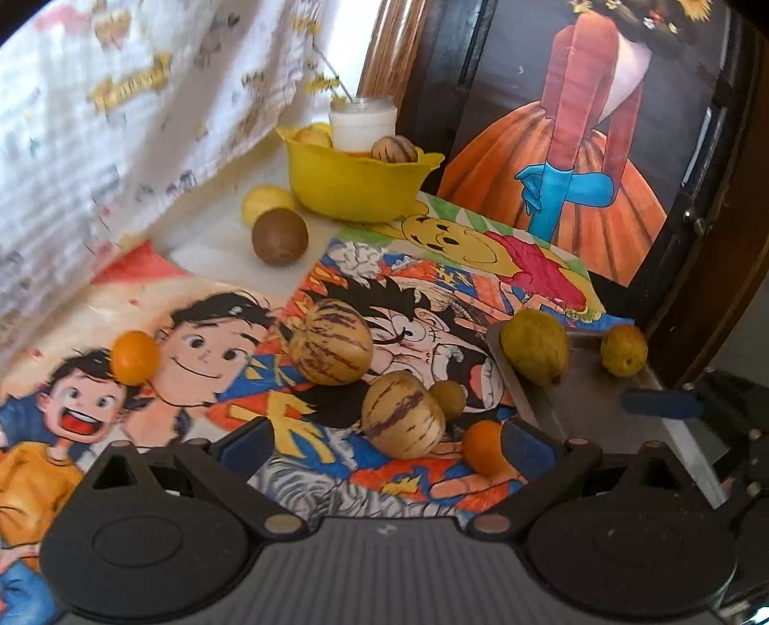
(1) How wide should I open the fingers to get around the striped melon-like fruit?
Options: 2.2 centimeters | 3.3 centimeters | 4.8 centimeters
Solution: 4.8 centimeters
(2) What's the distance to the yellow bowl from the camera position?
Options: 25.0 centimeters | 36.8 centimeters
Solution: 36.8 centimeters
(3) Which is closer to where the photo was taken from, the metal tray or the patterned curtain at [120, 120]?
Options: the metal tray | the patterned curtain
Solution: the patterned curtain
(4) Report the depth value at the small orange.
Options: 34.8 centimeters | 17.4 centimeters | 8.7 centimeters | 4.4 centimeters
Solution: 17.4 centimeters
